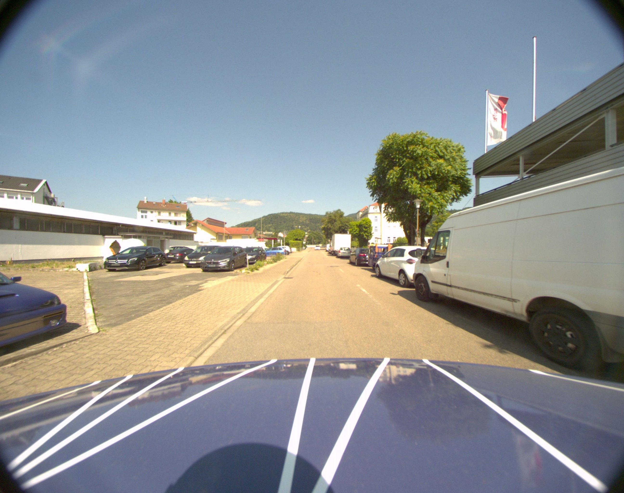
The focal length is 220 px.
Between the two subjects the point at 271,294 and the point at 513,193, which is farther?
the point at 513,193

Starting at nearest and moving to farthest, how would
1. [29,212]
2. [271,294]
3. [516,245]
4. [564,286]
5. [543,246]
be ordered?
[564,286], [543,246], [516,245], [271,294], [29,212]

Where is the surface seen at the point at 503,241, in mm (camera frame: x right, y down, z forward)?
(3086, -129, 3551)

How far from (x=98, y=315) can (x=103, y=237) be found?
1872 centimetres

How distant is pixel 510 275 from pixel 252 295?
6693mm

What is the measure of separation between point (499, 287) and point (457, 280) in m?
1.02

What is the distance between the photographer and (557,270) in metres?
2.73

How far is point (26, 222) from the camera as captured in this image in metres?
13.9

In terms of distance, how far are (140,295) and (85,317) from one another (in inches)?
94.1

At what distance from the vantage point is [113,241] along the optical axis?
1900 centimetres

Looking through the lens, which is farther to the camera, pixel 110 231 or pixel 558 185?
pixel 110 231

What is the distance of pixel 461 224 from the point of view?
4680 mm

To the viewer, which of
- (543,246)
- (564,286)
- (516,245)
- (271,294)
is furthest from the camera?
(271,294)

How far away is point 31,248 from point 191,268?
983cm

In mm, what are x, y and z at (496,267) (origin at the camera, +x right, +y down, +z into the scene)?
(3031, 308, 3620)

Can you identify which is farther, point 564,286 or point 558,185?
point 558,185

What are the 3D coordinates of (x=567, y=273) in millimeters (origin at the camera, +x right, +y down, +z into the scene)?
(3057, 289, 2635)

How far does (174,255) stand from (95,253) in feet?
20.7

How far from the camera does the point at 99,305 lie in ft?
20.7

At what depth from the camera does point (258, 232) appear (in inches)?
2762

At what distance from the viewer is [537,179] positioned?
12276 mm

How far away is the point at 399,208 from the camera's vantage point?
60.2 ft

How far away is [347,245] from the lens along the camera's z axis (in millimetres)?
31942
